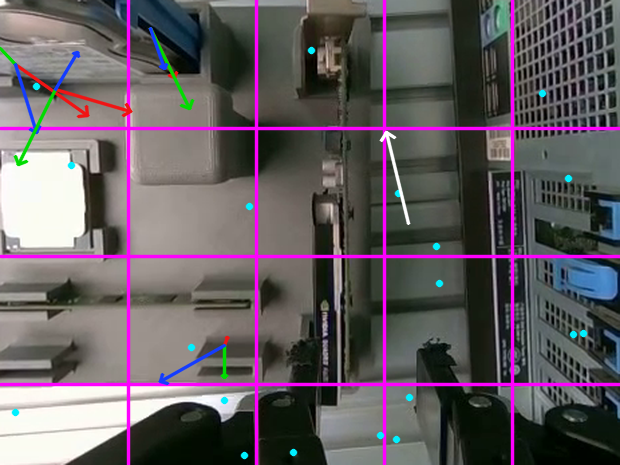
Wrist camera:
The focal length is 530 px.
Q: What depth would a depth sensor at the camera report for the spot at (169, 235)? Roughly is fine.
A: 297mm
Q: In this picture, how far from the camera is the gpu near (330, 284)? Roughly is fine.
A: 223mm
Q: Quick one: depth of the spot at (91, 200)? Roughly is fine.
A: 289mm
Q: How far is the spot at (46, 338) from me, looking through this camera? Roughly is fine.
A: 306mm
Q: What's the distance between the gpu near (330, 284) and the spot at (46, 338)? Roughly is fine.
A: 182mm
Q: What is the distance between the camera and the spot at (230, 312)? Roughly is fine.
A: 279mm
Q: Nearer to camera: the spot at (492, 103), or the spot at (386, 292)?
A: The spot at (492, 103)
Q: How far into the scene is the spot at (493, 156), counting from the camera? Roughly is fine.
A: 265mm
